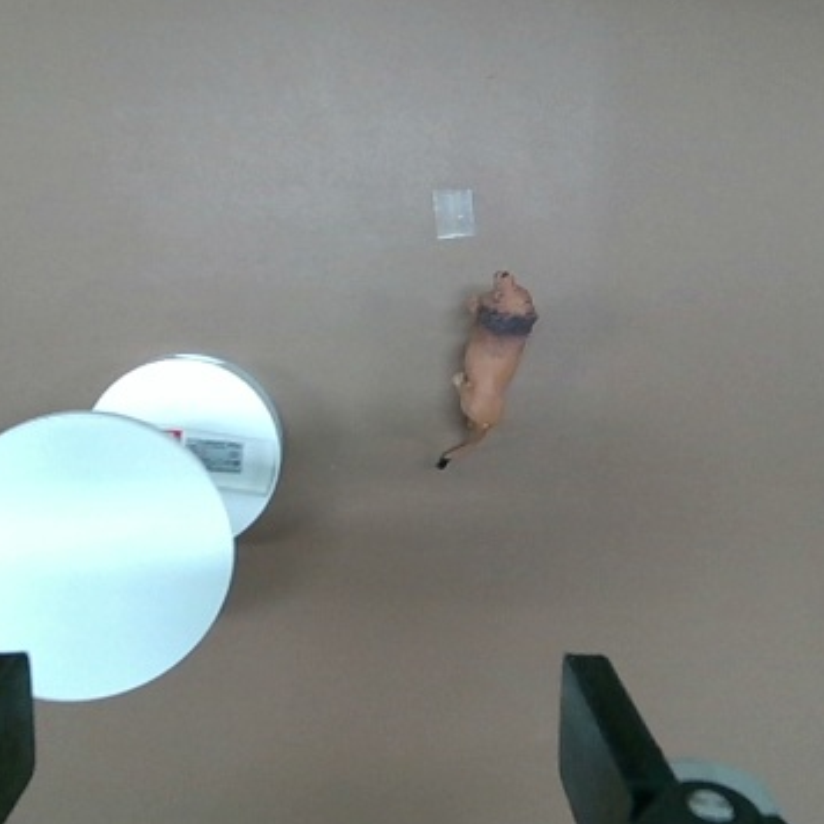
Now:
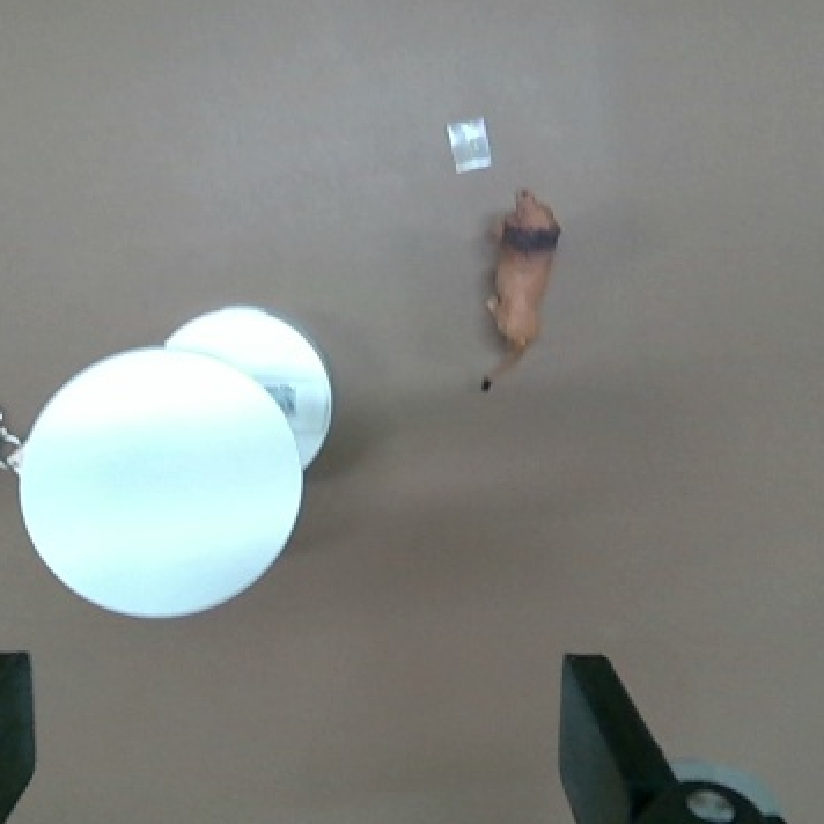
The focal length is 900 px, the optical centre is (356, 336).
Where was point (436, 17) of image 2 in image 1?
[434, 79]
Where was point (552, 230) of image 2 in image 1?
[528, 316]
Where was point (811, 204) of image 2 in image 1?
[792, 315]
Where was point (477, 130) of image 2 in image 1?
[463, 200]
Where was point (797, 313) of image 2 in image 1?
[766, 424]
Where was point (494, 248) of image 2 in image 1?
[466, 324]
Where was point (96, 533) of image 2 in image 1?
[4, 605]
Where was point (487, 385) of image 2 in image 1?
[443, 463]
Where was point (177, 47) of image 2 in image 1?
[161, 76]
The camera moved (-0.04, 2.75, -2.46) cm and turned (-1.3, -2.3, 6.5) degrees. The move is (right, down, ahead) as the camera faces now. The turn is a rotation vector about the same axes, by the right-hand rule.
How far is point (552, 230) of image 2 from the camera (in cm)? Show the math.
In image 1: (528, 316)
Lens distortion: small
Corrected for the turn = (528, 316) rotated by (1.3, 2.3, -6.5) degrees = (561, 274)
Parallax in y = 274 - 230 = 44 px
Pixels from centre = 274 - 336 = -62 px
Depth = (focal length × move down - pixels from centre × move ahead) / parallax = (900 × 2.75 - (-62) × (-2.46)) / 44 = (2475 - 152.52) / 44 = 2322.48 / 44 = 52.8 cm
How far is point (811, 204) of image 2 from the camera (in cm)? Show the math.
In image 1: (792, 315)
Lens distortion: small
Corrected for the turn = (792, 315) rotated by (1.3, 2.3, -6.5) degrees = (832, 242)
Parallax in y = 242 - 204 = 38 px
Pixels from centre = 242 - 336 = -94 px
Depth = (focal length × move down - pixels from centre × move ahead) / parallax = (900 × 2.75 - (-94) × (-2.46)) / 38 = (2475 - 231.24) / 38 = 2243.76 / 38 = 59.0 cm
